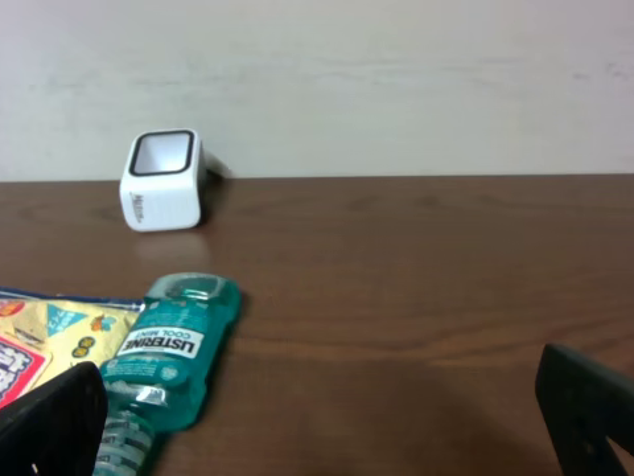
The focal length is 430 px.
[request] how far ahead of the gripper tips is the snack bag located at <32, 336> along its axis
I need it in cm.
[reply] 17.3 cm
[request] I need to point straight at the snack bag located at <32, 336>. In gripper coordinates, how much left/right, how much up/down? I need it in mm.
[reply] 199 mm left, then 120 mm down
